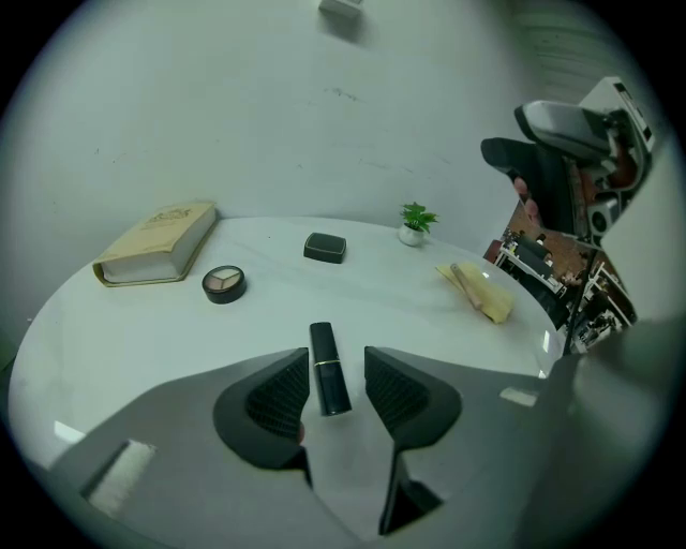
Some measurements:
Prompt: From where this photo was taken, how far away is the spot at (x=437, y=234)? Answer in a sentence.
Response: I'd say 70.4 cm.

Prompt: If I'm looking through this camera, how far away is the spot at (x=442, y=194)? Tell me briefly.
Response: Approximately 56.3 cm.

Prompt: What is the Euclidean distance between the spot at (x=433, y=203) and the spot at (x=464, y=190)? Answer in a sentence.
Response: I'd say 23.6 cm.

